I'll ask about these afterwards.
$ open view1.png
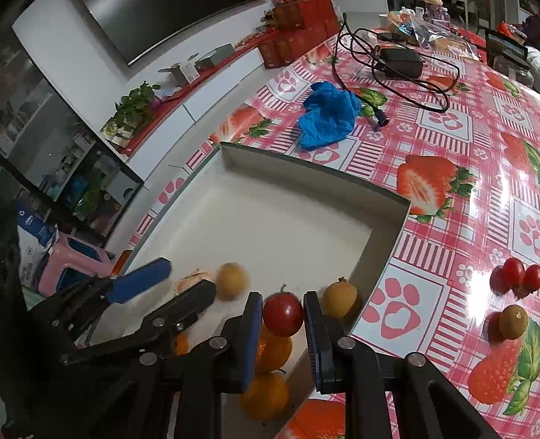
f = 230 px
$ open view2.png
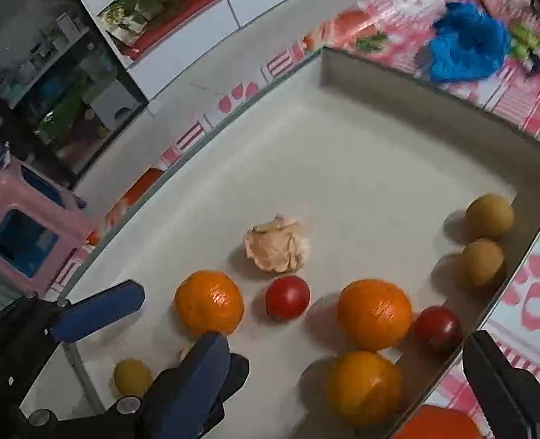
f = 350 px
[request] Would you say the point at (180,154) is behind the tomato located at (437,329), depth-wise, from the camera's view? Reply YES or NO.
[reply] YES
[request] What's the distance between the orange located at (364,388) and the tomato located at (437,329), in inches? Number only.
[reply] 1.7
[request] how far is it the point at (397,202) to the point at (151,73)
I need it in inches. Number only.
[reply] 56.1
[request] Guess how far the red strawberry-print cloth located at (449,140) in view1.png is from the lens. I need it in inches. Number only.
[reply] 7.5
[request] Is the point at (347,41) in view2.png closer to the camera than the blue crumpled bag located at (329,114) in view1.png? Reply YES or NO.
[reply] NO
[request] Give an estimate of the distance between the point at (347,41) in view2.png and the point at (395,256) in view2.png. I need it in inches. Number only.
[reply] 8.8
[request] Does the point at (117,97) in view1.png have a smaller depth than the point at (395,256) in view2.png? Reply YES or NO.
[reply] NO
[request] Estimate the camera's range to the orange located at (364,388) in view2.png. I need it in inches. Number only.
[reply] 4.9
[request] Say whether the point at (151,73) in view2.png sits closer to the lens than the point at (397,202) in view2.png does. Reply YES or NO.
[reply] NO
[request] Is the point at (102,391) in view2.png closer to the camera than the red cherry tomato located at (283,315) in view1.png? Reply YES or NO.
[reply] NO
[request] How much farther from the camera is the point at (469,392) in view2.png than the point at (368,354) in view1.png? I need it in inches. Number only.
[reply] 2.7
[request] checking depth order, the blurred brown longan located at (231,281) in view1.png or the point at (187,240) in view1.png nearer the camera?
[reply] blurred brown longan located at (231,281) in view1.png
